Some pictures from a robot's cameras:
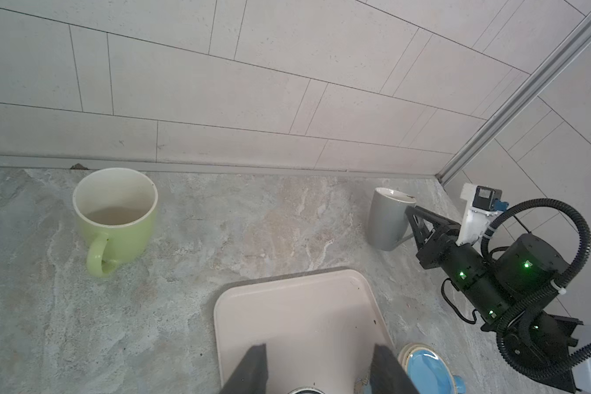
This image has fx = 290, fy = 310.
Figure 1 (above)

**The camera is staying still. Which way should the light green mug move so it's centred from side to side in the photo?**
Right

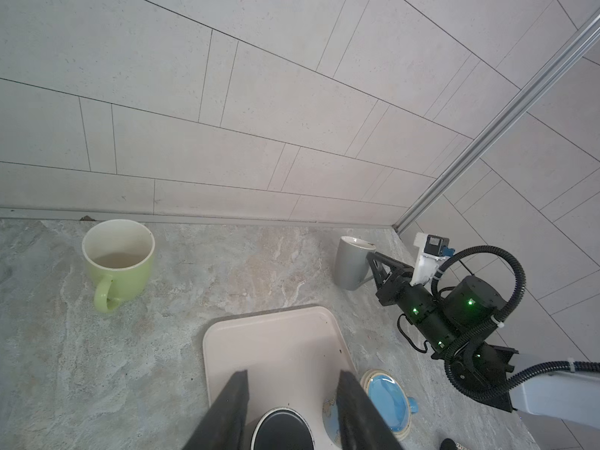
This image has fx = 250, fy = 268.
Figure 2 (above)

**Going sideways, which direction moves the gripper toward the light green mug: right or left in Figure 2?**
Left

